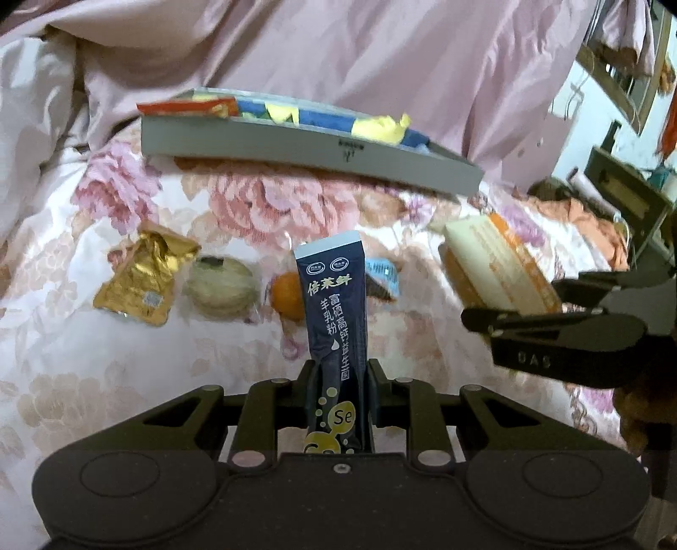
Point x=315, y=180 and the dark blue stick sachet at x=334, y=313 are 0.205m apart.
Relative to the camera, the gold packet at x=144, y=275 sits at a depth of 0.203m.
The depth of point x=524, y=353 is 0.137m.
Looking through the camera, the orange sweet at x=287, y=294 is about 0.223m away.
From the round pale cake at x=222, y=286 to the gold packet at x=144, y=275 it is 0.068m.
The z-distance from the camera to the dark blue stick sachet at x=334, y=313 is 0.117m.
The round pale cake at x=222, y=286 has a depth from the camera of 0.201m.
Given point x=195, y=180 and point x=282, y=94, the farther one from the lens is point x=282, y=94.
